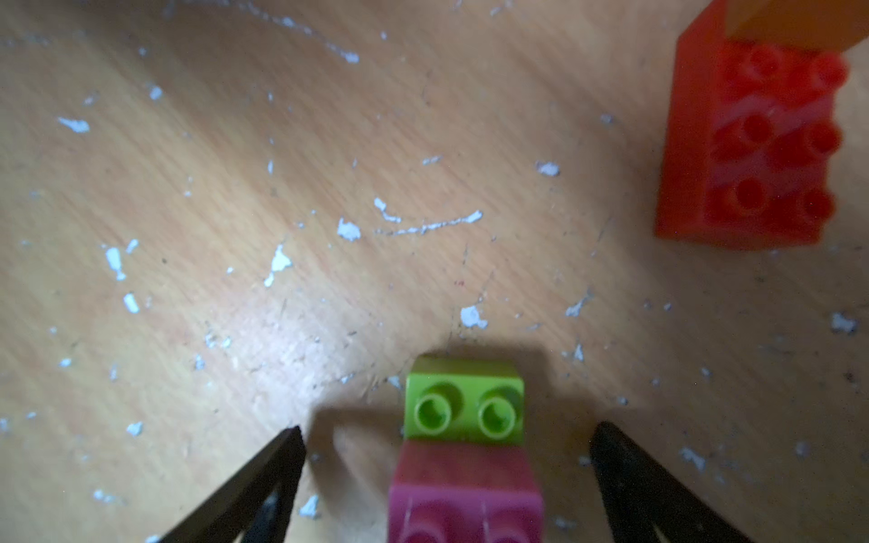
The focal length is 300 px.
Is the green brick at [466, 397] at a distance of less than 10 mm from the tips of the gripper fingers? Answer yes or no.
no
